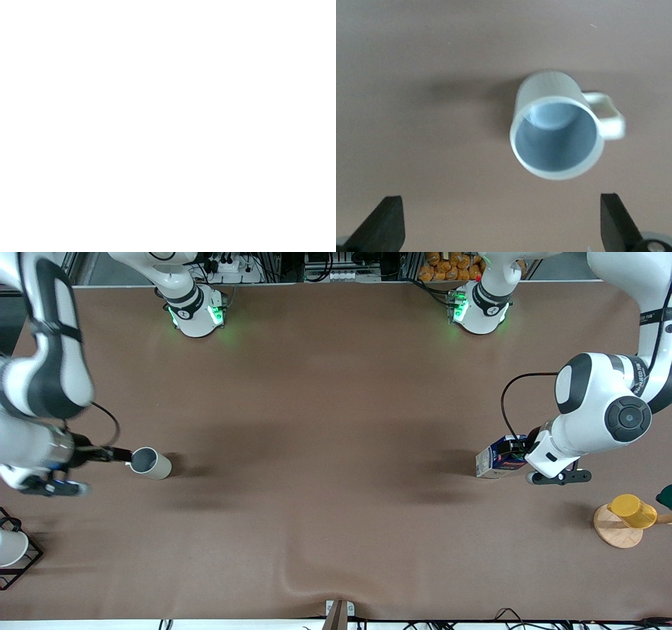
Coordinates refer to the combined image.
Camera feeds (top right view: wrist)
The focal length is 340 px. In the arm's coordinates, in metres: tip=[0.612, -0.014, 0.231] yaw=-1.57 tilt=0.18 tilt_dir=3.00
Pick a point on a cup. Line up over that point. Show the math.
Cup: pixel (558, 126)
Spot straight below the gripper: (518, 70)
Gap right in the picture ≈ 0.046 m
Gap up in the picture ≈ -0.068 m
Picture right, in the arm's axes = (cos(yaw), sin(yaw)) = (cos(-1.57), sin(-1.57)) = (0.001, -1.000)
Picture up, in the arm's axes = (-sin(yaw), cos(yaw)) = (1.000, 0.001)
Move = gap right × picture right + gap up × picture up = 0.046 × (0.001, -1.000) + (-0.068) × (1.000, 0.001) = (-0.068, -0.046) m
Goal = tip + move = (0.612, -0.014) + (-0.068, -0.046) = (0.544, -0.060) m
Length of the move = √((-0.068)² + (-0.046)²) = 0.082 m
Lined up to begin with (within 0.02 m)? 0.082 ≥ 0.02, so no
